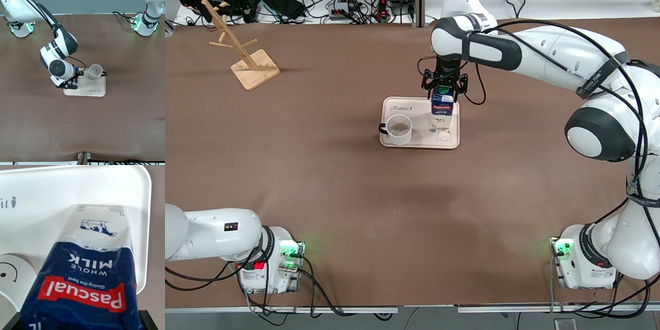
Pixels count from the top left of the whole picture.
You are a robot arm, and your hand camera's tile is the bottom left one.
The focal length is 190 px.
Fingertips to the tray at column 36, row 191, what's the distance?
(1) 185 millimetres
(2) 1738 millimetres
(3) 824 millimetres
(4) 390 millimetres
(1) 185 millimetres
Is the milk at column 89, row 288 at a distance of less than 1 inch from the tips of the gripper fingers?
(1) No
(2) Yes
(1) No
